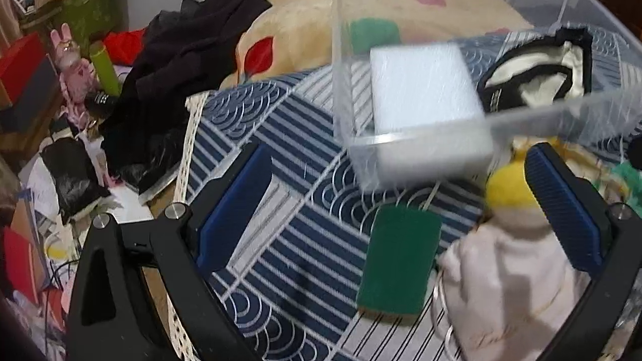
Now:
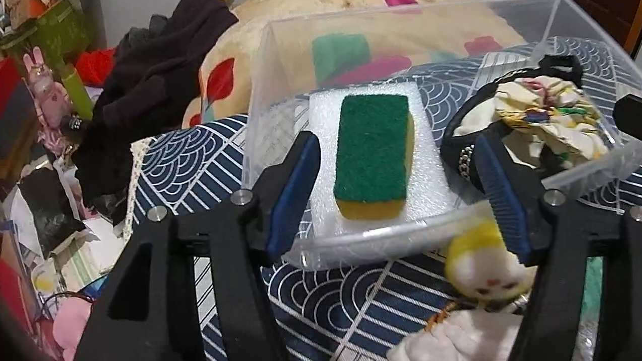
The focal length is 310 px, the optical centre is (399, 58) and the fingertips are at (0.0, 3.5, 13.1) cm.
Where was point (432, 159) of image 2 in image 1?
[472, 100]
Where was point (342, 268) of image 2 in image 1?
[397, 189]
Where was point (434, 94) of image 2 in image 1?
[468, 58]
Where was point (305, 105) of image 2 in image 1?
[360, 63]
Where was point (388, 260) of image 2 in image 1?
[436, 181]
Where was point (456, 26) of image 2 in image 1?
[477, 18]
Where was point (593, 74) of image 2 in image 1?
[601, 52]
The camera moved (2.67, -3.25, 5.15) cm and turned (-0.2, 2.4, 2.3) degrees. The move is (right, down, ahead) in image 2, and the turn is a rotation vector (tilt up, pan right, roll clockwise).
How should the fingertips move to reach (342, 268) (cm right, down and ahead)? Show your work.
Match in image 1: (397, 189)
Lens distortion: too large to triangulate
Depth by eye ~ 14.7 cm
Right of the camera ~ -3.3 cm
Down from the camera ~ 12.2 cm
Offset = (right, down, depth) - fingertips = (-3.3, 12.2, 14.7) - (0.0, 3.5, 13.1) = (-3.3, 8.7, 1.6) cm
Would the fingertips close on that exact spot? no
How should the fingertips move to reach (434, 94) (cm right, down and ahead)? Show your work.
Match in image 1: (468, 58)
Lens distortion: small
Corrected for the turn = (468, 58) rotated by (0.2, -2.4, -2.3) degrees = (454, 54)
Parallax in y = 54 - 94 = -40 px
Pixels from centre = 54 - 58 = -4 px
Depth = (focal length * move down - pixels from centre * move ahead) / parallax = (310 * (-3.25) - (-4) * 5.15) / (-40) = (-1007.5 - (-20.6)) / (-40) = -986.9 / (-40) = 24.7 cm
Right of the camera = (x - centre x) * depth / focal length = (434 - 399) * 24.7 / 310 = 2.8 cm
Down from the camera = (y - centre y) * depth / focal length = (94 - 58) * 24.7 / 310 = 2.9 cm
Offset = (right, down, depth) - fingertips = (2.8, 2.9, 24.7) - (0.0, 3.5, 13.1) = (2.8, -0.6, 11.6) cm
Would the fingertips close on that exact spot? no
